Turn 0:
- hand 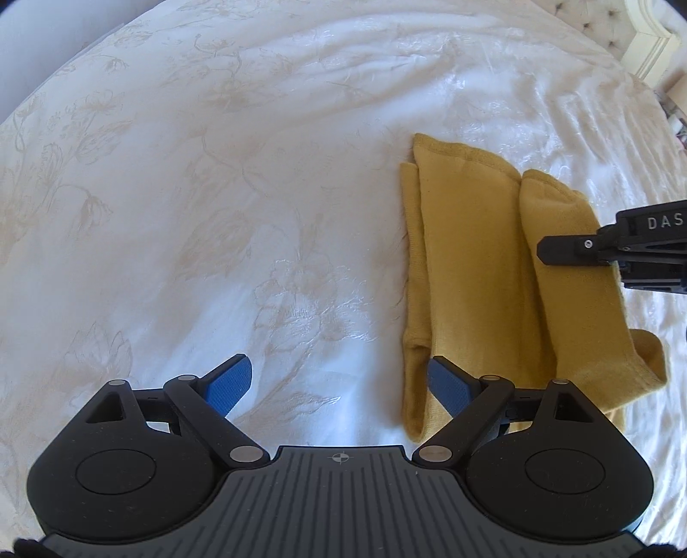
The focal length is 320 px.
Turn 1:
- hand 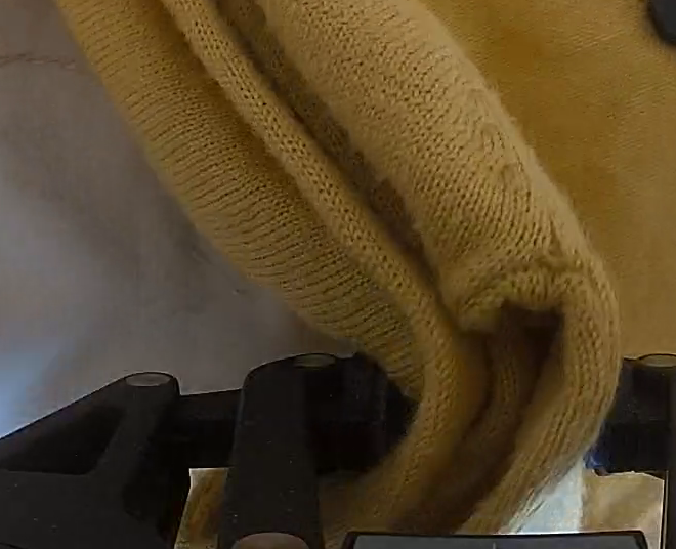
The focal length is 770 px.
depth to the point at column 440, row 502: 0.107 m
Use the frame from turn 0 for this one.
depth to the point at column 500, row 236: 0.233 m
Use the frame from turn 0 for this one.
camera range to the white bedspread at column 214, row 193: 0.217 m
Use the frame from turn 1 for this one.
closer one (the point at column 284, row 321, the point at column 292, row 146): the point at column 292, row 146
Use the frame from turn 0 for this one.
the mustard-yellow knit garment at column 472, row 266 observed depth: 0.220 m
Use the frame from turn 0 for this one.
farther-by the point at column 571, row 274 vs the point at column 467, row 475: 0.108 m
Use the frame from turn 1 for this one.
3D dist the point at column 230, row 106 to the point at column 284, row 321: 0.065 m
